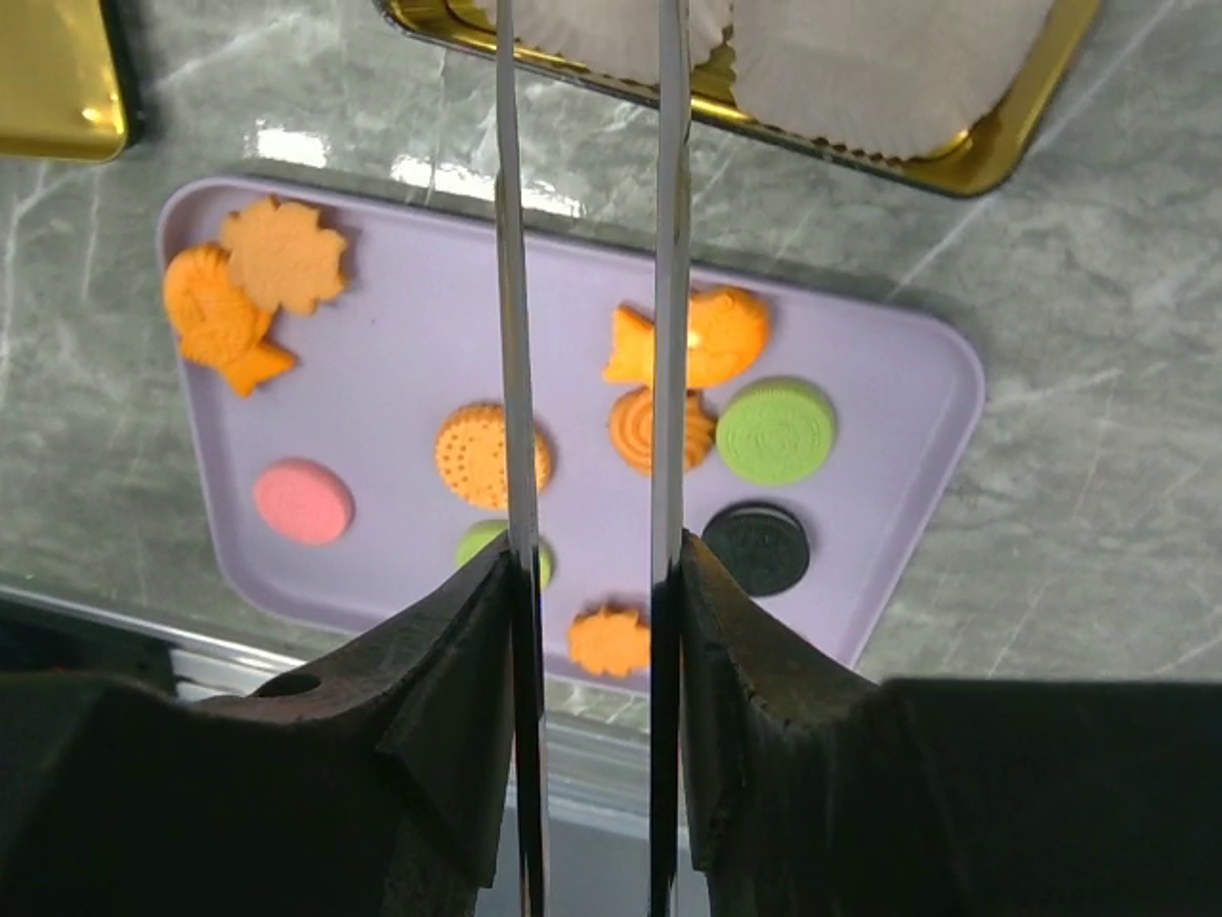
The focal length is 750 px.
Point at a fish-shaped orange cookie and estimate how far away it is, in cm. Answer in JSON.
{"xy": [218, 323], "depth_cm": 28.0}
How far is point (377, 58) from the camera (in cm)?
24.2
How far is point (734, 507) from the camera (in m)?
0.316
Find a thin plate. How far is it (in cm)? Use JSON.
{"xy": [405, 348], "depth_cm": 29.6}
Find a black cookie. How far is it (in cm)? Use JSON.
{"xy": [757, 539], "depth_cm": 31.1}
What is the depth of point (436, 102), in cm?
24.7
